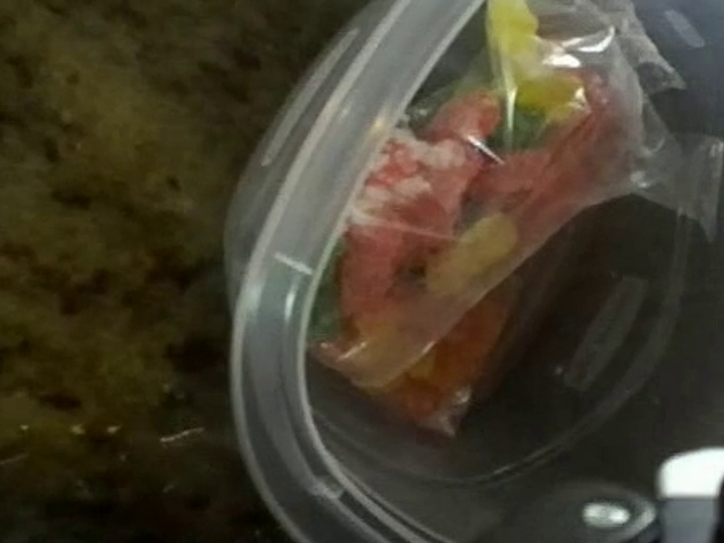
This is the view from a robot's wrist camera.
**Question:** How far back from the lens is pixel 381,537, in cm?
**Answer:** ~24.5 centimeters

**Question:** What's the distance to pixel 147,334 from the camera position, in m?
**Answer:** ~0.304 meters

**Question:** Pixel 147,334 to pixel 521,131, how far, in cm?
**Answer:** ~10.4 centimeters

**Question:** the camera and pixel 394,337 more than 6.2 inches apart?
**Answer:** Yes

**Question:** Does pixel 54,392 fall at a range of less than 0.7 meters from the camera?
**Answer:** Yes

